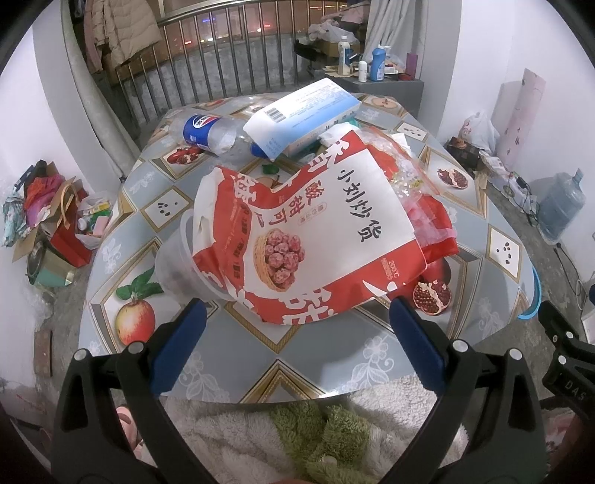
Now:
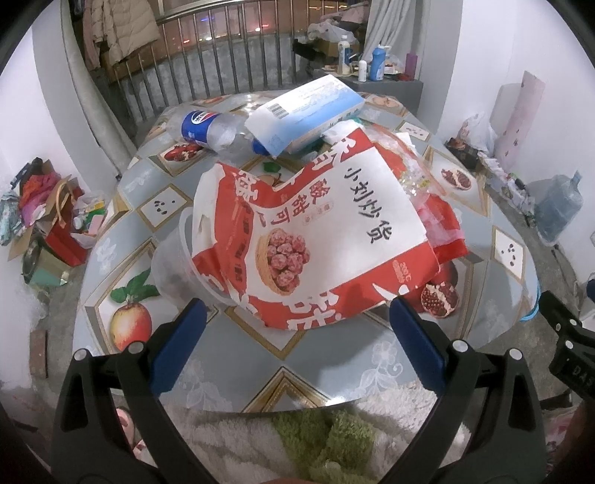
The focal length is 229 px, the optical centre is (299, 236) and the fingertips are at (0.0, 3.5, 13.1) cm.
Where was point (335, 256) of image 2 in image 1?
[328, 255]
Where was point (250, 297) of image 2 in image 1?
[247, 293]
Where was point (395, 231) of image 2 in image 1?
[384, 230]
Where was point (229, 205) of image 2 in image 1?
[228, 207]
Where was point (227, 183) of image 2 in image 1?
[226, 186]
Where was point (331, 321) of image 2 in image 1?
[324, 316]
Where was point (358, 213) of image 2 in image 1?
[350, 213]
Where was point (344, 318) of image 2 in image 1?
[336, 313]
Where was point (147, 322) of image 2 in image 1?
[151, 317]
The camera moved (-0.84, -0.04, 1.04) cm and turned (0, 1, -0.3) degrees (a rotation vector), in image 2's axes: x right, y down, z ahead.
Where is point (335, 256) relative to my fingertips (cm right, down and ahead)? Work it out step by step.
In image 1: (328, 255)
Lens distortion: small
Corrected for the turn = (328, 255) rotated by (0, -1, 0.3) degrees = (324, 255)
Shift in x = 324 - 335 = -11 px
Pixels from centre = 324 - 299 = 25 px
Depth = (focal length × move right - pixels from centre × move ahead) / shift = (229 × (-0.84) - 25 × 1.04) / (-11) = (-192.36 - 26) / (-11) = -218.36 / (-11) = 19.9 cm
Right of the camera = (x - centre x) × depth / focal length = (335 - 299) × 19.9 / 229 = 3.1 cm
Down from the camera = (y - centre y) × depth / focal length = (256 - 236) × 19.9 / 229 = 1.7 cm
From the fingertips = (right, down, depth) - fingertips = (3.1, 1.7, 19.9) - (0.0, 3.5, 13.1) = (3.1, -1.8, 6.8) cm
Between the fingers? no
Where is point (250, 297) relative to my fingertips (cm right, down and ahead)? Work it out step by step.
In image 1: (247, 293)
Lens distortion: small
Corrected for the turn = (247, 293) rotated by (0, -1, 0.3) degrees = (242, 293)
Shift in x = 242 - 250 = -8 px, too small to triangulate
Estimated depth ≈ 16.2 cm
Right of the camera ≈ -3.6 cm
Down from the camera ≈ 4.5 cm
From the fingertips = (right, down, depth) - fingertips = (-3.6, 4.5, 16.2) - (0.0, 3.5, 13.1) = (-3.6, 1.0, 3.1) cm
Between the fingers? no
